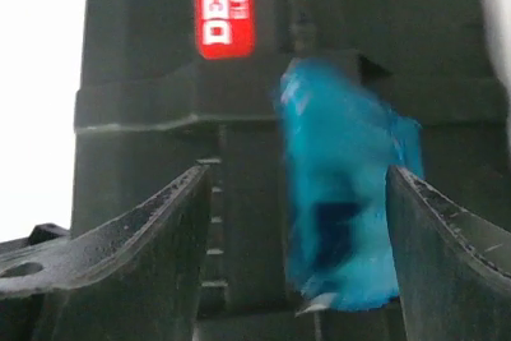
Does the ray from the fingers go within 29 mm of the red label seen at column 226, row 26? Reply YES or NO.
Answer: NO
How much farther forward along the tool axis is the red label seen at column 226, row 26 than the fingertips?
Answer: 100 mm ahead.
